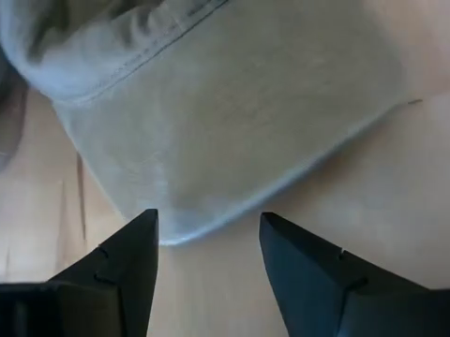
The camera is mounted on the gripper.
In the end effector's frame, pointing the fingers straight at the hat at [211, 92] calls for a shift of 2 mm to the right and 42 mm up.
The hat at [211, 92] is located 64 mm from the end effector's fingertips.
